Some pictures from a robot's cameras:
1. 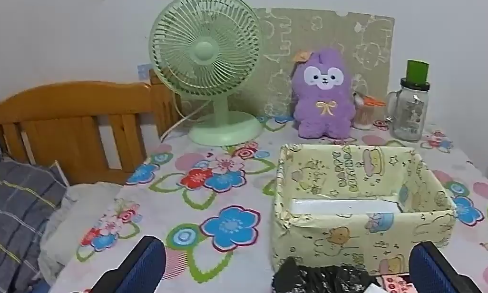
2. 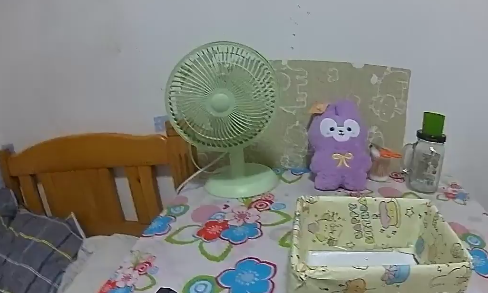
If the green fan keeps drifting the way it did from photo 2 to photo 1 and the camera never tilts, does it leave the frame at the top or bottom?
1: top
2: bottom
1
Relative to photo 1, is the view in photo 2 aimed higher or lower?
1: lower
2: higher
2
